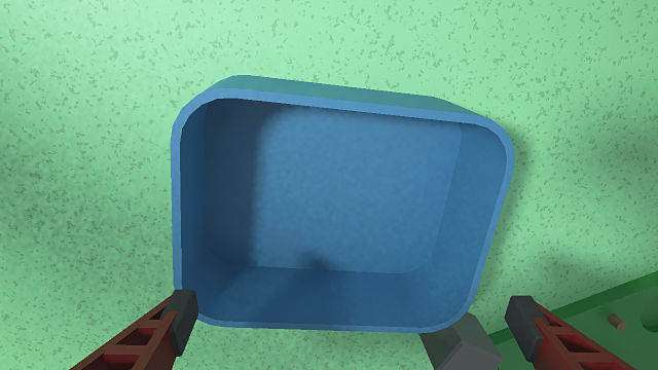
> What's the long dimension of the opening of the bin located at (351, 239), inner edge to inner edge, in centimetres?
12.8
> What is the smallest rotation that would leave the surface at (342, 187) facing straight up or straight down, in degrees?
0
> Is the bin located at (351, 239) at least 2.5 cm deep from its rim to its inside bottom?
Yes
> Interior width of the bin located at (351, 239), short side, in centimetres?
9.8
